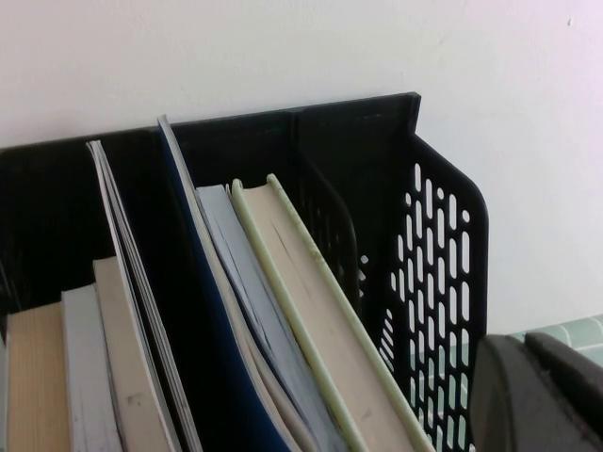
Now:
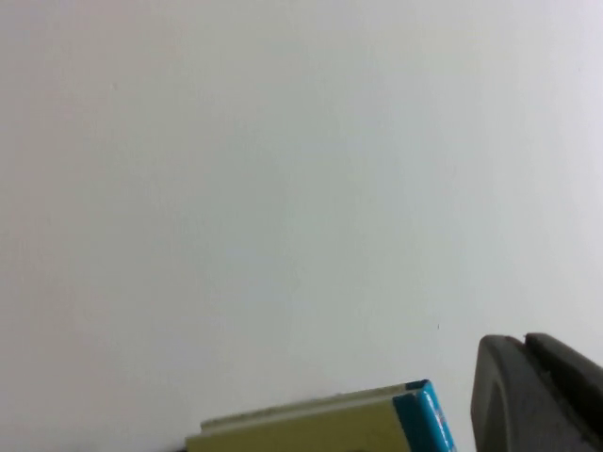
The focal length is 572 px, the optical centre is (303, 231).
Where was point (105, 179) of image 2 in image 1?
out of view
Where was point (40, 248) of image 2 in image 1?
out of view
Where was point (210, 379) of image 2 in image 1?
[250, 57]
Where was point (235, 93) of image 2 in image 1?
out of view
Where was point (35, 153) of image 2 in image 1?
out of view
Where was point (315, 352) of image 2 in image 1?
[398, 52]
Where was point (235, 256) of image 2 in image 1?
out of view
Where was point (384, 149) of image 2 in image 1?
out of view
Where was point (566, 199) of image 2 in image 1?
out of view
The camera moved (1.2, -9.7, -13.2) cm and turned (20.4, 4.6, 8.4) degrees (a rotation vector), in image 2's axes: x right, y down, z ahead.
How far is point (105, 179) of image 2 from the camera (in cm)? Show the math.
Same point in image 1: out of view, so can't triangulate
Depth by eye ≈ 42.8 cm
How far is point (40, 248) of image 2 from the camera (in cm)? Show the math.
Same point in image 1: out of view, so can't triangulate
Depth by eye ≈ 41.4 cm
